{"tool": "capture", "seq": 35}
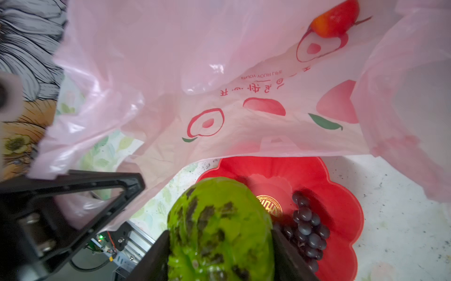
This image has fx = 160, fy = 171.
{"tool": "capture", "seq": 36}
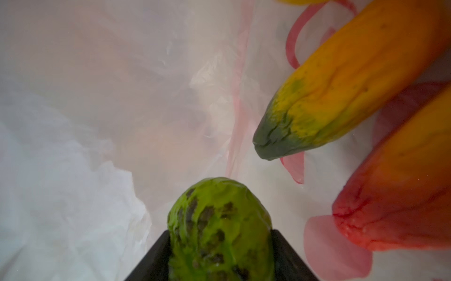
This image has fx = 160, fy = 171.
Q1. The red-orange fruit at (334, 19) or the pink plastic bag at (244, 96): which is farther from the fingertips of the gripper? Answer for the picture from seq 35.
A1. red-orange fruit

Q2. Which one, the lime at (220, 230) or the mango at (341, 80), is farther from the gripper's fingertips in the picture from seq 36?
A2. mango

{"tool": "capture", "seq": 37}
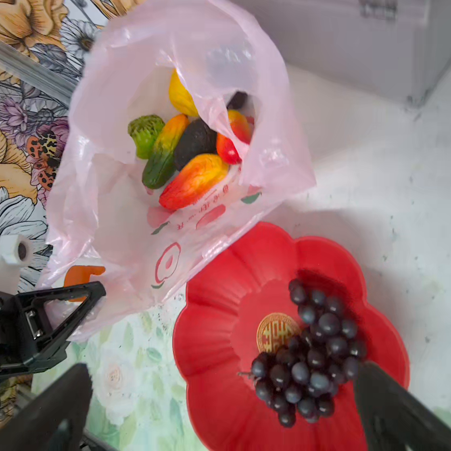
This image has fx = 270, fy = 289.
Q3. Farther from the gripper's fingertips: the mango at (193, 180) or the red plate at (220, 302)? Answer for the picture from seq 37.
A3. mango

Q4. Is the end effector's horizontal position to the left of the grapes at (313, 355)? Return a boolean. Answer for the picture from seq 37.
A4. True

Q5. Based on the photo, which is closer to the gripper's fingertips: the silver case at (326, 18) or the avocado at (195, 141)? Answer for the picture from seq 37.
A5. silver case

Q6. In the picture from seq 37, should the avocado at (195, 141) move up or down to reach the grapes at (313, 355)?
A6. down

